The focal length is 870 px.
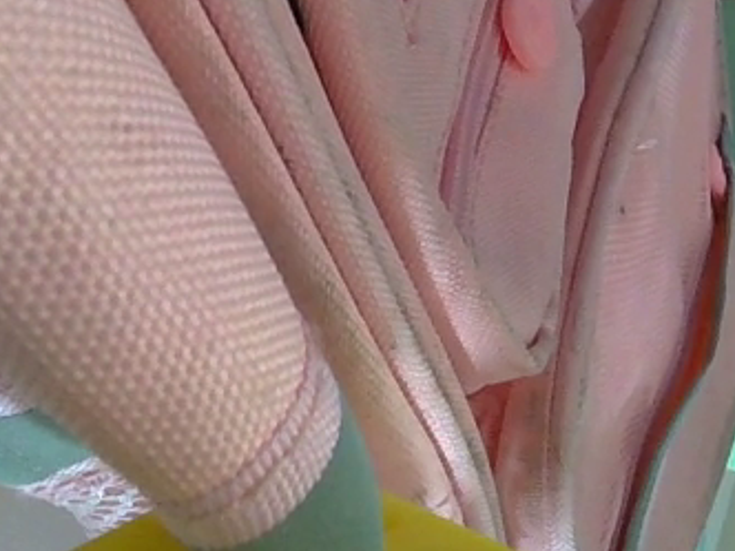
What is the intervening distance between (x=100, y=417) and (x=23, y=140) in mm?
19

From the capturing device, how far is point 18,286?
52mm

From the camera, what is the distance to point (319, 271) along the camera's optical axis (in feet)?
0.308

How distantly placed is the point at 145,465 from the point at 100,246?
16 millimetres

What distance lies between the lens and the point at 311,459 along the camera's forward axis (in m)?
0.063

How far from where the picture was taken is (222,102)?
0.080 m

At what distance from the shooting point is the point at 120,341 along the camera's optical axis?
5.5 centimetres

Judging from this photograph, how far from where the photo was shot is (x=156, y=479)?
0.060m

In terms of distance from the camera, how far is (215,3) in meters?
0.077

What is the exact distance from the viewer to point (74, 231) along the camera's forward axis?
0.053 m

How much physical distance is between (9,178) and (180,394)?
0.018 m

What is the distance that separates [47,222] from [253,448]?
0.021m

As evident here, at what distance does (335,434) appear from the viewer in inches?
2.58

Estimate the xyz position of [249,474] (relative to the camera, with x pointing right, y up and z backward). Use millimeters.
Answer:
(-8, -14, -60)

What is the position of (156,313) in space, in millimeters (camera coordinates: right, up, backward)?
(-14, -2, -56)

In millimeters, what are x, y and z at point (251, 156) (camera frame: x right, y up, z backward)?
(-11, 12, -84)
